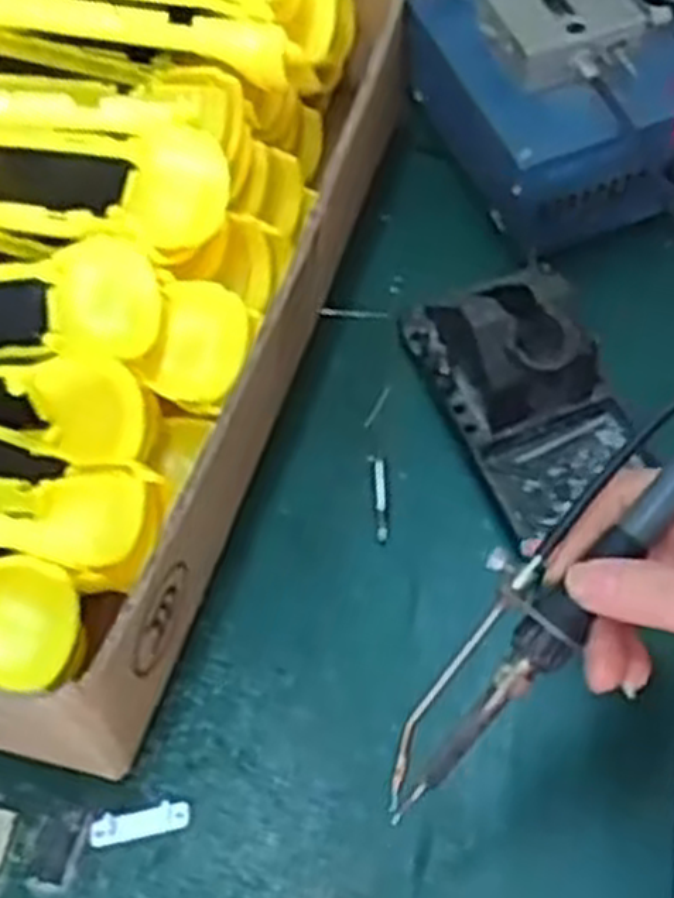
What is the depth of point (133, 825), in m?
0.435
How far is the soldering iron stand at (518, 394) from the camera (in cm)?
51.0
